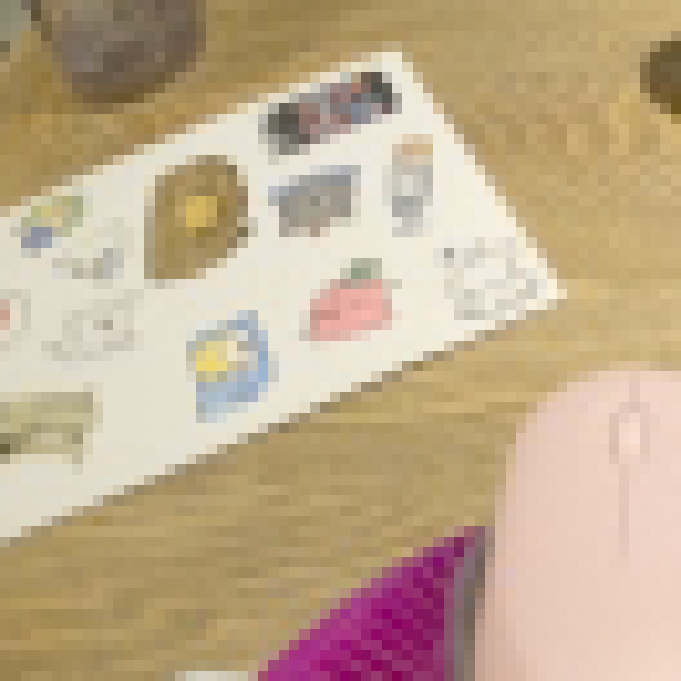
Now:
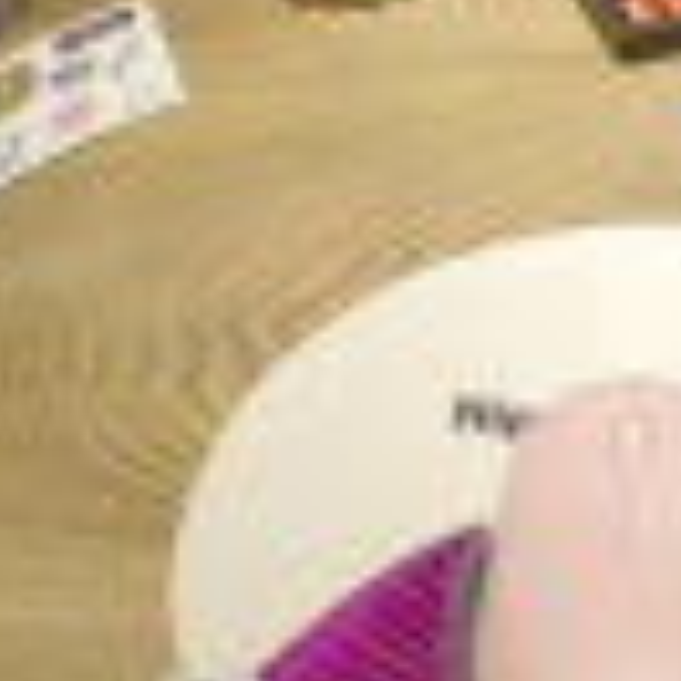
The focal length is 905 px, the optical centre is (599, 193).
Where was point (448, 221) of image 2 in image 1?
out of view
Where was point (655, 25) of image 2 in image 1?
out of view
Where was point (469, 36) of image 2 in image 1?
out of view
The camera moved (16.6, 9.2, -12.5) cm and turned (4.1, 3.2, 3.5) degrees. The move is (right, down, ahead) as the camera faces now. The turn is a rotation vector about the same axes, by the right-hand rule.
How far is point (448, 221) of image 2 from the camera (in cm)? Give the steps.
Match in image 1: out of view, so can't triangulate
Estimated depth ≈ 30.1 cm
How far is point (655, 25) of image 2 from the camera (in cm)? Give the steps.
Match in image 1: out of view, so can't triangulate
Estimated depth ≈ 36.6 cm
